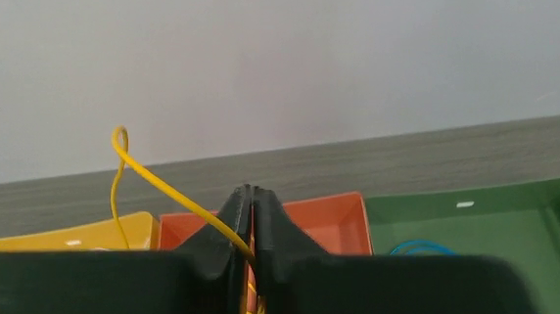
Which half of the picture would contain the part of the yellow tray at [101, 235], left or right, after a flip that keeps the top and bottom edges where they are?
Right.
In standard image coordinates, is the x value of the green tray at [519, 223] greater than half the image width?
Yes.
